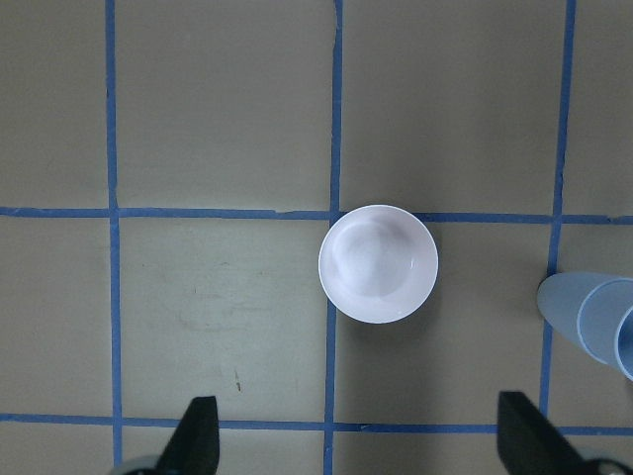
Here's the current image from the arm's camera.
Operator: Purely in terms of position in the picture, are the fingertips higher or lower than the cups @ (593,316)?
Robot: The fingertips are lower in the picture.
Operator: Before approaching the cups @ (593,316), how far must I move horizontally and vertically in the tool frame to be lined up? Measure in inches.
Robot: It's 8.5 in to the right and 1.2 in down.
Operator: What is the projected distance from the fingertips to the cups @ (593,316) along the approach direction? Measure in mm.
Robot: 221 mm.
